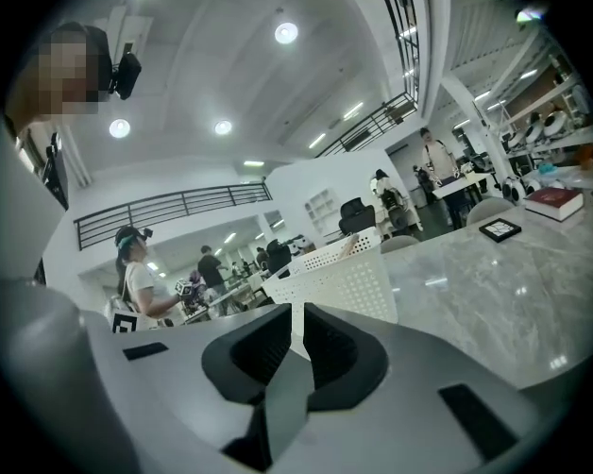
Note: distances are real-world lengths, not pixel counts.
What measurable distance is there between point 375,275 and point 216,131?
17.412 feet

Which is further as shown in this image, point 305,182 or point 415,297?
point 305,182

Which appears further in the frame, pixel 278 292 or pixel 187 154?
pixel 187 154

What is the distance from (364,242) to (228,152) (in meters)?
6.609

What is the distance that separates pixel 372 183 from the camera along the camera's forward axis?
3.132 metres

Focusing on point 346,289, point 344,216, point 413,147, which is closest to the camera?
point 346,289

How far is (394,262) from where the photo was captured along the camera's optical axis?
0.579 metres

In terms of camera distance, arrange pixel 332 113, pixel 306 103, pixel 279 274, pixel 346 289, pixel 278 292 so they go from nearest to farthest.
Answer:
1. pixel 346 289
2. pixel 278 292
3. pixel 279 274
4. pixel 306 103
5. pixel 332 113

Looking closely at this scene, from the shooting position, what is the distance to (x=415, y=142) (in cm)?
347.4

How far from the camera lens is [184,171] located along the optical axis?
3739mm

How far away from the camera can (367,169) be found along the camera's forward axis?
3152 millimetres

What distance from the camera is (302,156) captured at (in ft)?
25.910

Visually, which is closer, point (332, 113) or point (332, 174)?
point (332, 174)

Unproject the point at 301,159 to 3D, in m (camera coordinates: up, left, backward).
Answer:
(4.587, -0.303, -7.766)

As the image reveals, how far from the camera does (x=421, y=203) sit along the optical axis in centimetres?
404.5

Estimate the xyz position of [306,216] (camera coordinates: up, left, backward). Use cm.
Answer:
(65.7, -32.1, -456.8)

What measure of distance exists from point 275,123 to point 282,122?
14.10 inches

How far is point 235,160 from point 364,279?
6.524 metres

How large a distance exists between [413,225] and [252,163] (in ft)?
21.151

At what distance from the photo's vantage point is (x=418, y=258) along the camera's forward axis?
48.8 cm

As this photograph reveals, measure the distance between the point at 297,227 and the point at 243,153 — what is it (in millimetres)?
4154

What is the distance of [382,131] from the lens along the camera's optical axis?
377.1cm

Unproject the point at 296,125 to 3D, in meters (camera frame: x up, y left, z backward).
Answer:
(5.341, -0.017, -5.768)
